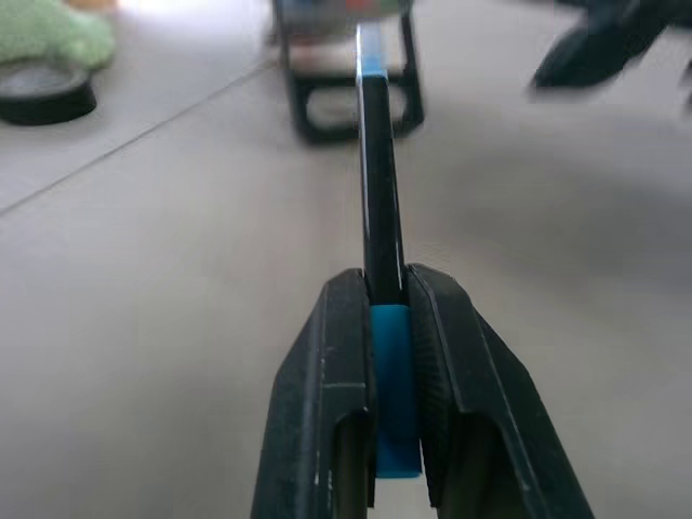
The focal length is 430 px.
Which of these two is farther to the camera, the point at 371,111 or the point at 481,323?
the point at 371,111

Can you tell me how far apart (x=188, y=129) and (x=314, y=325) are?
202 mm

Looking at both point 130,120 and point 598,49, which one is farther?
point 130,120

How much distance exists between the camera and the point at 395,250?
9.5cm

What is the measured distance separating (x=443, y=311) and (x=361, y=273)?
23 mm

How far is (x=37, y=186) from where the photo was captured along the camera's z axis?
7.54 inches

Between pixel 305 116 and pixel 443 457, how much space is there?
201mm

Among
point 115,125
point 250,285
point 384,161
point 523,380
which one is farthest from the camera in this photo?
point 115,125

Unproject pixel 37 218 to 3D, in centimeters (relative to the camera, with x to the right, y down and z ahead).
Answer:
(-12.9, -1.8, 17.7)

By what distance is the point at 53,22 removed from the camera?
246mm

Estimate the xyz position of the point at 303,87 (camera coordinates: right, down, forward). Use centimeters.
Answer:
(-2.3, -9.4, 22.8)

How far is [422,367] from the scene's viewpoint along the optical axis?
0.233 ft

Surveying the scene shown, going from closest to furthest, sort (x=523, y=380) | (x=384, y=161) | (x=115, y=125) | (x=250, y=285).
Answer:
(x=523, y=380)
(x=384, y=161)
(x=250, y=285)
(x=115, y=125)

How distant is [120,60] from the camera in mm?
291

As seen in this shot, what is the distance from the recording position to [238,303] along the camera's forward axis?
0.494 feet

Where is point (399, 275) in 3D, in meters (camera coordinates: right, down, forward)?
(0.011, 0.003, 0.091)

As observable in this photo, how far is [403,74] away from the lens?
0.242 meters

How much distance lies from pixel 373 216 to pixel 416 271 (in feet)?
0.067

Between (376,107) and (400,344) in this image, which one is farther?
(376,107)

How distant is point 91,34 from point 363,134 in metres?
0.251

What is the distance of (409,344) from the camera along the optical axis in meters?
0.079

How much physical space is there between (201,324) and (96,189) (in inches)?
3.94

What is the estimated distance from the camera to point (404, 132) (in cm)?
24.7
